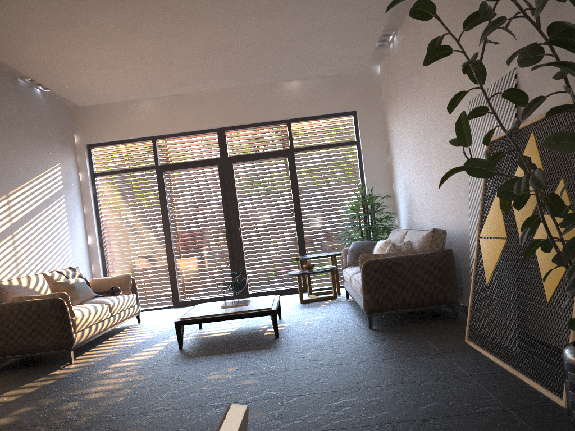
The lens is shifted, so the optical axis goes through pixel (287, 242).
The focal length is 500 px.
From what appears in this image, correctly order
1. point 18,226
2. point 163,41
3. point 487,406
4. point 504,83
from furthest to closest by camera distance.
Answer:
point 18,226 > point 163,41 > point 504,83 > point 487,406

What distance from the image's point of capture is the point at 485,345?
11.9 ft

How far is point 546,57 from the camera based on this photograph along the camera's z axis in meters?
3.10

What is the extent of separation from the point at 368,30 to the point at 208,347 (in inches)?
169

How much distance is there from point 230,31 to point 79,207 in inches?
161

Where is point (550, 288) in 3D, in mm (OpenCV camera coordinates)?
(1482, 256, 2802)

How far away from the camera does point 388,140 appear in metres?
8.14

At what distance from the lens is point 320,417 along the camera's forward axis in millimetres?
2808

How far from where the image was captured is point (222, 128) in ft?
27.3

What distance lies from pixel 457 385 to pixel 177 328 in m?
2.94

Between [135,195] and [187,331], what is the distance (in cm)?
334

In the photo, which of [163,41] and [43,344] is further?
[163,41]

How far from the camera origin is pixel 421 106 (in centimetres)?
599

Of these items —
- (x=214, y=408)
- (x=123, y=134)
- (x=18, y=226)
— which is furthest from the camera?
(x=123, y=134)

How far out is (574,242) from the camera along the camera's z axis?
2018 millimetres

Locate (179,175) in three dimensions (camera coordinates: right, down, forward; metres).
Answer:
(-1.82, -1.13, 8.41)

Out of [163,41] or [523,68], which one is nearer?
[523,68]

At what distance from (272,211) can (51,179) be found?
11.2 feet

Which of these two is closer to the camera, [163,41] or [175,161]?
[163,41]

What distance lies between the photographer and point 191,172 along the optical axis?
27.6 feet

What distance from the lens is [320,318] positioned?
5826 mm

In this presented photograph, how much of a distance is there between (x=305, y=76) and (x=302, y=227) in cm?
241

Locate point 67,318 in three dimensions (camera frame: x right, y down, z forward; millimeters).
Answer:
(-2200, 757, 4975)
